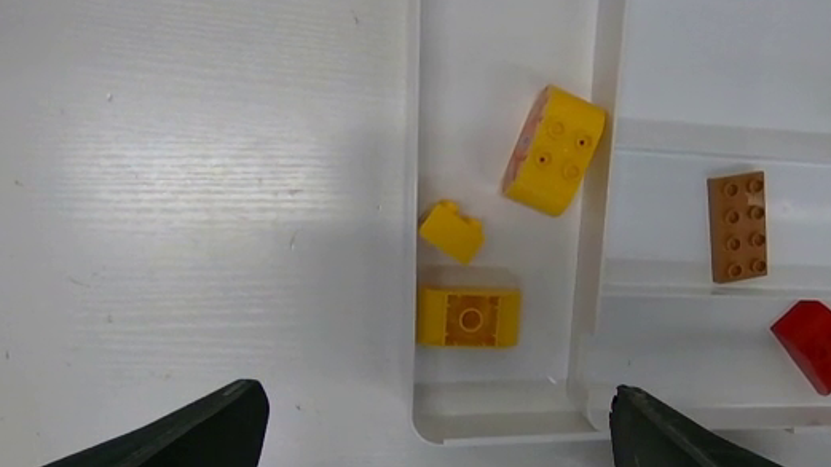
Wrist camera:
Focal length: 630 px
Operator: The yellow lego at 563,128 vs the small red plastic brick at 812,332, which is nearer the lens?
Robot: The yellow lego, it seems.
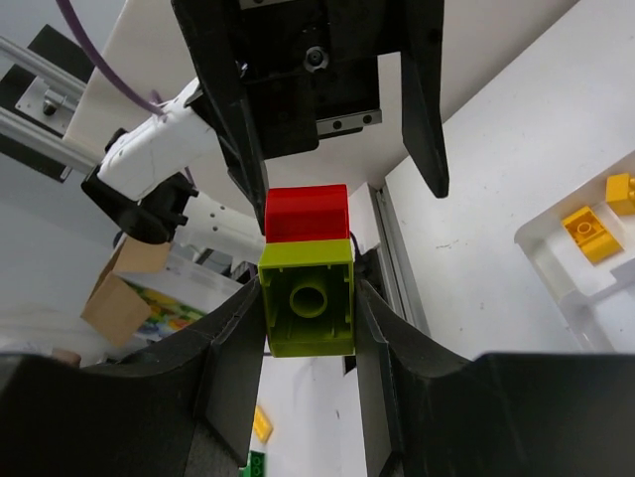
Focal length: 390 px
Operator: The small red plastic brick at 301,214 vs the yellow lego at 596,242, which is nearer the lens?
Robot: The small red plastic brick, it seems.
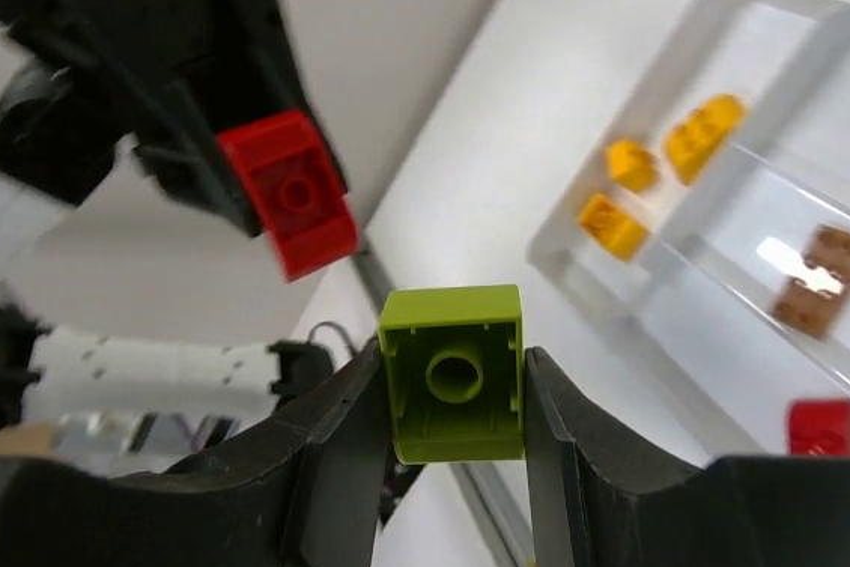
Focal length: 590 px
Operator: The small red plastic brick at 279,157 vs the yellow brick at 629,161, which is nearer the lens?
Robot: The small red plastic brick, it seems.
